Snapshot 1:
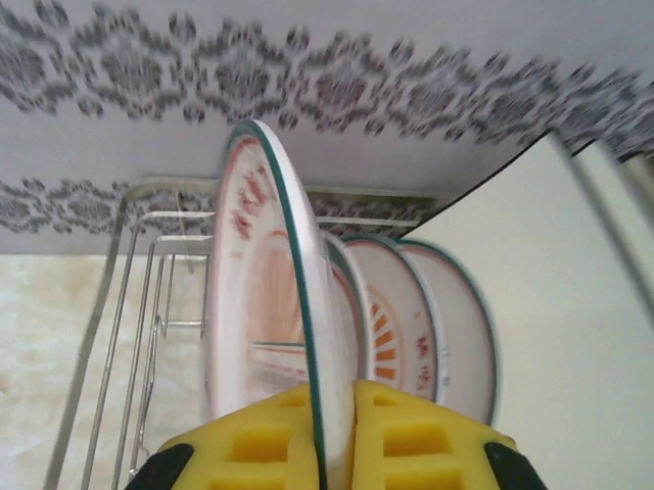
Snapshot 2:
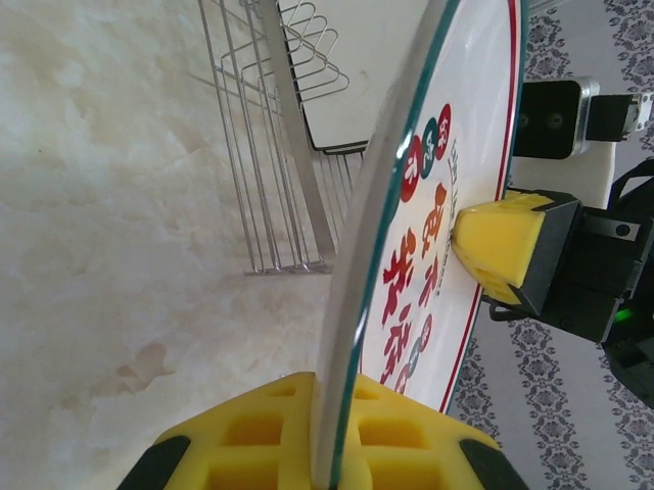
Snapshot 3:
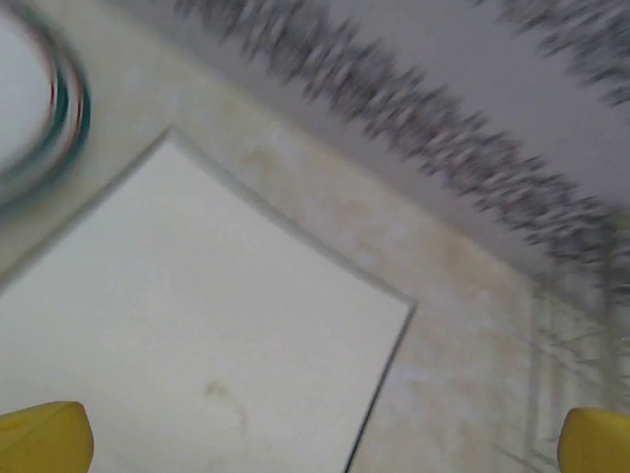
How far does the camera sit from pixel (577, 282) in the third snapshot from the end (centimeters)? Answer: approx. 20.8 cm
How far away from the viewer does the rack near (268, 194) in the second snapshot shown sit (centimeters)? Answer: approx. 45.0 cm
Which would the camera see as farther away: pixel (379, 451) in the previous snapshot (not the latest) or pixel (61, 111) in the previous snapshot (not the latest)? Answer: pixel (61, 111) in the previous snapshot (not the latest)
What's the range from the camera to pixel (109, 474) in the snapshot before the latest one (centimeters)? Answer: approx. 23.4 cm
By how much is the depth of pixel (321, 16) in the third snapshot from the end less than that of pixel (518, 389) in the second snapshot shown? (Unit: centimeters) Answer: 56.4 cm
